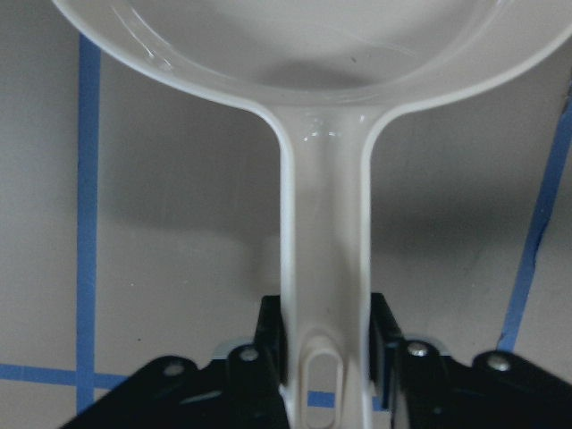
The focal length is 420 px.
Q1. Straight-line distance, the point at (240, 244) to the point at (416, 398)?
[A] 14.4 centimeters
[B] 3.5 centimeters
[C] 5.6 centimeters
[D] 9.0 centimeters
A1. [A]

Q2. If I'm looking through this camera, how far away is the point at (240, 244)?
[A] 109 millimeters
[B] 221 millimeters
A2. [B]

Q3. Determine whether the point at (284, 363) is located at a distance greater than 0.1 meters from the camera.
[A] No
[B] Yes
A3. [B]

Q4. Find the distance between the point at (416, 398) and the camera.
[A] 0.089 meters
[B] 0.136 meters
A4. [A]

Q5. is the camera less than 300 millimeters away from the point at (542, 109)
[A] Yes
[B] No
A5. [A]

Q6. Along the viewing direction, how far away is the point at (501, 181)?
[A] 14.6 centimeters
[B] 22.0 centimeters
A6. [B]

